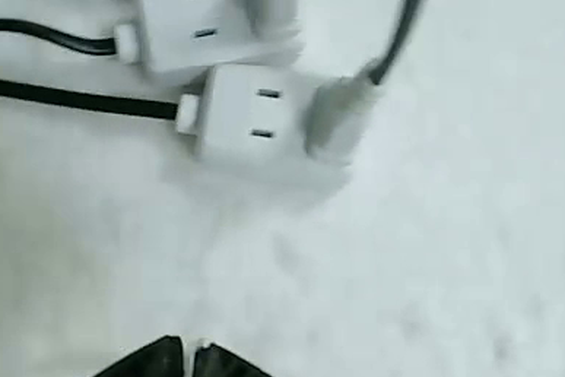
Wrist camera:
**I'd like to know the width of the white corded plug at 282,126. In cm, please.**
3.2

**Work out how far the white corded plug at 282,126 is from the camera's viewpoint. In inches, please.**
7.5

